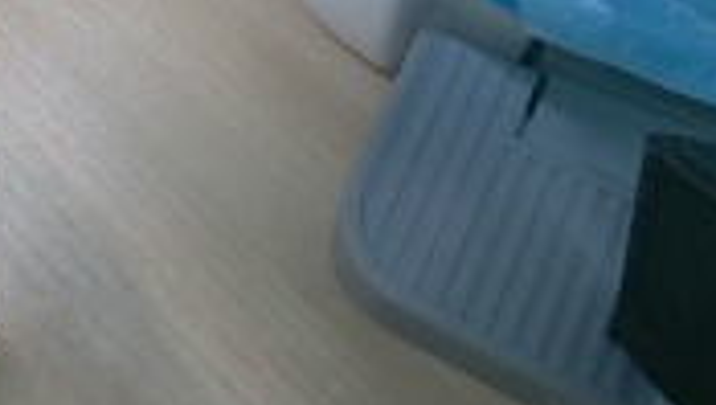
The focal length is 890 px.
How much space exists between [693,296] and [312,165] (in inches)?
2.21

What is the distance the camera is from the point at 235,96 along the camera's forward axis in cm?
13.0

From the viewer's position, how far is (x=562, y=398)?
0.344ft

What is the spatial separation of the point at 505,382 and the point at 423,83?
0.116 ft

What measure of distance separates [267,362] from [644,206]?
4.8 centimetres

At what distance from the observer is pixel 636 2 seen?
0.101 metres

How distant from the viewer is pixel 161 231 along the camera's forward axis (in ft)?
0.387

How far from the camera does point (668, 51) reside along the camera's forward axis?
102 millimetres

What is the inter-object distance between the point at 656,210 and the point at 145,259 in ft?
0.202

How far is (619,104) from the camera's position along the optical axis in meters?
0.110

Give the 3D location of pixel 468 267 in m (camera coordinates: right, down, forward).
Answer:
(0.011, 0.007, 0.100)

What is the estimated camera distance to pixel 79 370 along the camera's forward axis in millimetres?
107

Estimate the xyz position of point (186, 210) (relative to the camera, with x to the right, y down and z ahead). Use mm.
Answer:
(-24, 1, 120)

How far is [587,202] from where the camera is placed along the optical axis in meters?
0.105

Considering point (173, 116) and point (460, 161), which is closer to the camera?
point (460, 161)

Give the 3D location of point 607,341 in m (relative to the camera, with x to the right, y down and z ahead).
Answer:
(0.026, 0.014, 0.100)

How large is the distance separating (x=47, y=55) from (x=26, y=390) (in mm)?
50

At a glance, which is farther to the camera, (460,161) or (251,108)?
(251,108)

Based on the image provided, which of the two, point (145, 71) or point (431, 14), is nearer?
point (431, 14)

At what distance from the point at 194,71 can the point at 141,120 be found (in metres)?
0.012

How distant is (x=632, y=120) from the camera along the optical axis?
10.9 centimetres
